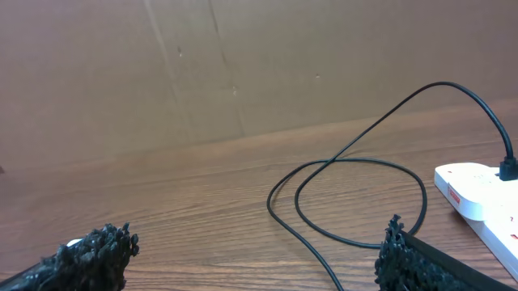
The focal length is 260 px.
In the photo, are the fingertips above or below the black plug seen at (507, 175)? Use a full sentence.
The fingertips appear below the black plug seen at (507, 175) in the photo.
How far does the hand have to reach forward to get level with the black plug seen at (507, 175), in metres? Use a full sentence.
The forward distance from the fingertips along the gripper's axis to the black plug seen at (507, 175) is 0.150 m.
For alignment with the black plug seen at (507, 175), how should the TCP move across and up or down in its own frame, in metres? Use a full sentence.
The alignment correction needed for the black plug seen at (507, 175) in gripper coordinates is 0.245 m to the right and 0.062 m down.
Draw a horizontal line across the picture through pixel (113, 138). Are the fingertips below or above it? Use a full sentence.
The fingertips appear below pixel (113, 138) in the picture.
